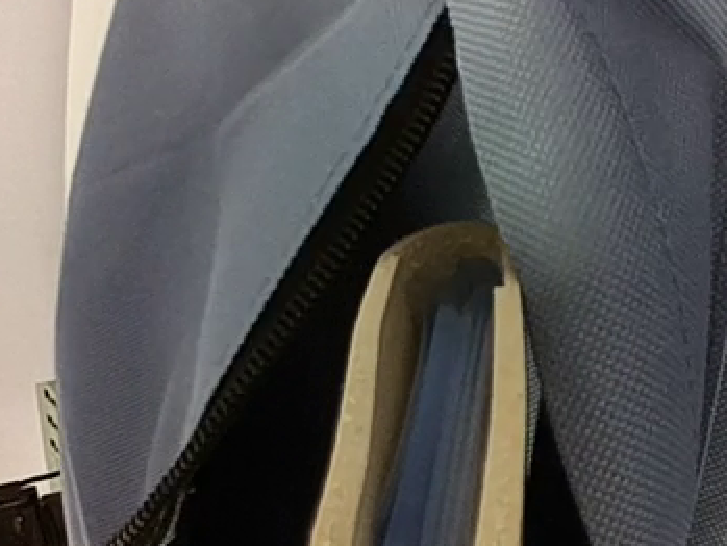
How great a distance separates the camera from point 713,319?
0.108 meters

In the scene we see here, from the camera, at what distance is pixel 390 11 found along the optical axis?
0.109 meters

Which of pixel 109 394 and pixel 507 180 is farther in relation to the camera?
pixel 109 394

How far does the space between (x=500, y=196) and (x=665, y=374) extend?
0.105 feet

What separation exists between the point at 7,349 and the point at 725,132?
0.701m

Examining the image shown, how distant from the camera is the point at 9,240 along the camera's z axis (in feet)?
2.103

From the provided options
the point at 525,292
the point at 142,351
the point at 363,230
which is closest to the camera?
the point at 525,292

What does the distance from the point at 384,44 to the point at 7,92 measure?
62.6 cm

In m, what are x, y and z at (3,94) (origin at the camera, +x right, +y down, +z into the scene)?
(-0.345, -0.164, 0.611)

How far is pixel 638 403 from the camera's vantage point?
85mm

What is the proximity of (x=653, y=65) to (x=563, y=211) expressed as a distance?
0.094 feet

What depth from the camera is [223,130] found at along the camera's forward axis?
0.158 m

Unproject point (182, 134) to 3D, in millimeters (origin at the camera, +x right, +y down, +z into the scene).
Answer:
(-45, -34, 171)

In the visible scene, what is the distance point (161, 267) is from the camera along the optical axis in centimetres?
16.9

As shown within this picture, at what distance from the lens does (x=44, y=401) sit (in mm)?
690

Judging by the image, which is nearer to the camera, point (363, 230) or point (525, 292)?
point (525, 292)

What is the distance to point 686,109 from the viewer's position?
3.65 inches

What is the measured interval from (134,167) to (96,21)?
0.452 metres

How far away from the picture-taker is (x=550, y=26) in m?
0.083

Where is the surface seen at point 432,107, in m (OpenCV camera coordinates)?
(0.010, -0.023, 0.100)

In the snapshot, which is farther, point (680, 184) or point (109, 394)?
point (109, 394)

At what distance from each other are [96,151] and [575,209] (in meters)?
0.144

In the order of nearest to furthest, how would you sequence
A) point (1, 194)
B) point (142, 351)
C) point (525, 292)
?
point (525, 292)
point (142, 351)
point (1, 194)
